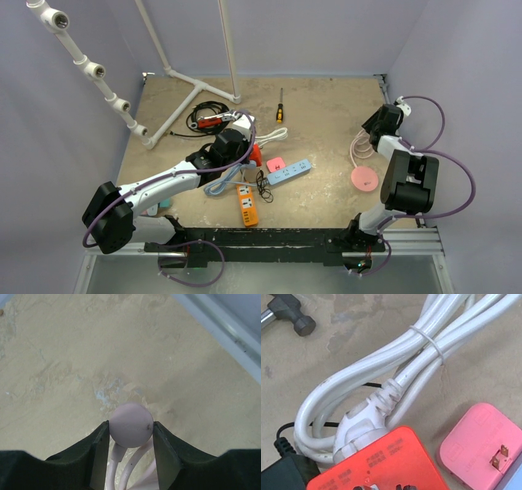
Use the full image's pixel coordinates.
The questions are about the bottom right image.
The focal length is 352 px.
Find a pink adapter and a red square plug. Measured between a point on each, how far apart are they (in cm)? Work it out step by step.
Pink adapter: pixel (481, 447), depth ≈ 27.9 cm
Red square plug: pixel (402, 471), depth ≈ 15.6 cm
Gap in the image plane ≈ 6.2 cm
Depth gap = 27.9 − 15.6 = 12.3 cm
Straight-line distance = √(gap in the image plane² + depth gap²) = √(6.2² + 12.3²) = 13.8 cm
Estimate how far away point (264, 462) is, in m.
0.273
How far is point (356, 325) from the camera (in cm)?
30.3
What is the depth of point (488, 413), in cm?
28.5
